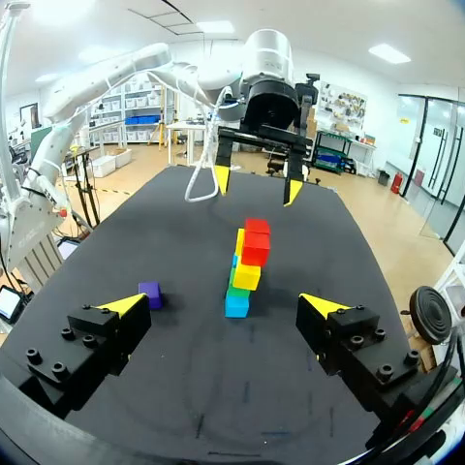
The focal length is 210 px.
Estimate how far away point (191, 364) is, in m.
0.212
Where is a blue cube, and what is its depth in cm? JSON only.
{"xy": [236, 305], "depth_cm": 26.7}
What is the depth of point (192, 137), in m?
2.847
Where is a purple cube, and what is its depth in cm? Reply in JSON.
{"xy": [145, 288], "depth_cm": 27.1}
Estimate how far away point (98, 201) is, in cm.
198.7
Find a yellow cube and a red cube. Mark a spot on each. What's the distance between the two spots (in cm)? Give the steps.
Yellow cube: at (247, 276), depth ≈ 24.4 cm
Red cube: at (256, 249), depth ≈ 23.6 cm
Offset in the image plane ≈ 3.6 cm
Depth offset = 24.4 - 23.6 = 0.8 cm
Total distance = sqrt(offset in the image plane^2 + depth offset^2) = sqrt(3.6^2 + 0.8^2) = 3.7 cm
